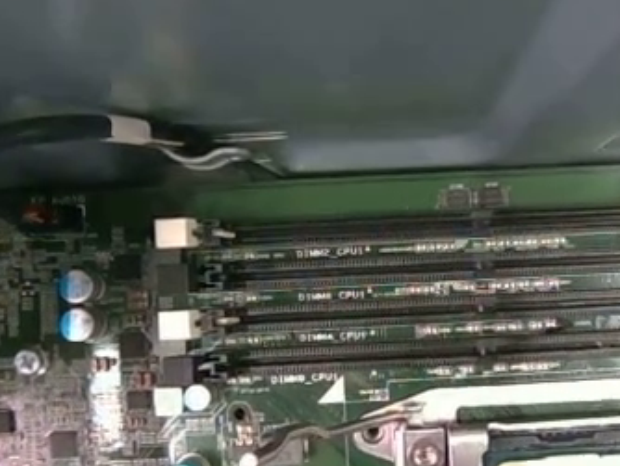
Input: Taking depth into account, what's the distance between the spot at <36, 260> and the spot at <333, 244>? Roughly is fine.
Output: 7 centimetres.
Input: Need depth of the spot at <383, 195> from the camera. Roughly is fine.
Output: 18 centimetres.
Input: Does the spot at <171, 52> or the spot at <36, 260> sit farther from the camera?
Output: The spot at <36, 260>.
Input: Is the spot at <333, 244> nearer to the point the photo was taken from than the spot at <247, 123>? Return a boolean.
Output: False
